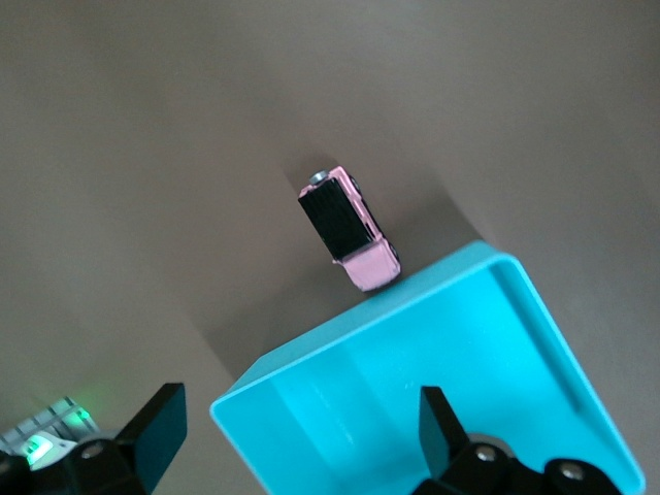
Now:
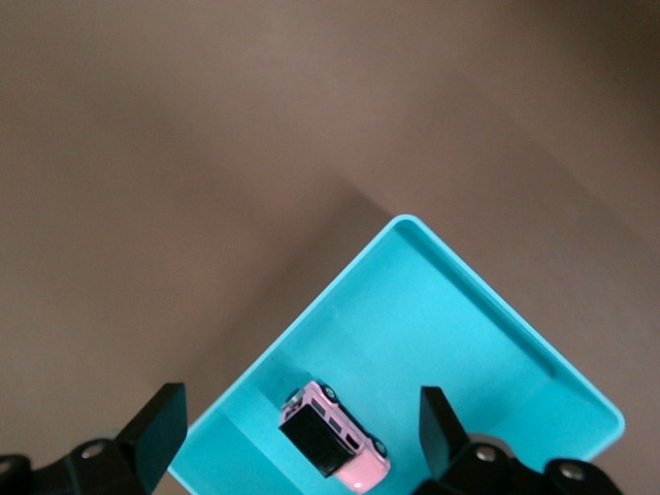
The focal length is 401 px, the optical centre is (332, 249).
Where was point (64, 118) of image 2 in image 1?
[151, 37]
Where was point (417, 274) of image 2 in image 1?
[480, 292]
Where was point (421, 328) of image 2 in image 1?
[468, 341]
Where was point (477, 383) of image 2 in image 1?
[505, 401]
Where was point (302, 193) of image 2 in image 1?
[389, 184]
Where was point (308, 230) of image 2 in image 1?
[385, 223]
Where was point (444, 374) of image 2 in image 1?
[477, 386]
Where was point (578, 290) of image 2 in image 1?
[630, 345]
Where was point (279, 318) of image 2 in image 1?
[334, 297]
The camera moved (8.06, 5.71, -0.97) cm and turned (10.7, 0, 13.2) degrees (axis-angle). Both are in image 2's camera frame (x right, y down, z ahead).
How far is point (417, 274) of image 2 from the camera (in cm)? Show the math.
Match in image 1: (480, 292)
Lens distortion: small
Corrected for the turn = (480, 292) rotated by (-10.7, 0, -13.2) degrees = (499, 333)
Disparity in x = 499 - 417 = 82 px
Pixels from centre = 499 - 332 = 167 px
Depth = (focal length × move right - pixels from centre × move ahead) / disparity = (401 × 8.06 - 167 × (-0.97)) / 82 = (3232.06 - (-161.99)) / 82 = 3394.05 / 82 = 41.4 cm
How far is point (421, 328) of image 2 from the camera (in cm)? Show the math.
Match in image 1: (468, 341)
Lens distortion: small
Corrected for the turn = (468, 341) rotated by (-10.7, 0, -13.2) degrees = (503, 387)
Disparity in x = 503 - 421 = 82 px
Pixels from centre = 503 - 332 = 171 px
Depth = (focal length × move right - pixels from centre × move ahead) / disparity = (401 × 8.06 - 171 × (-0.97)) / 82 = (3232.06 - (-165.87)) / 82 = 3397.93 / 82 = 41.4 cm
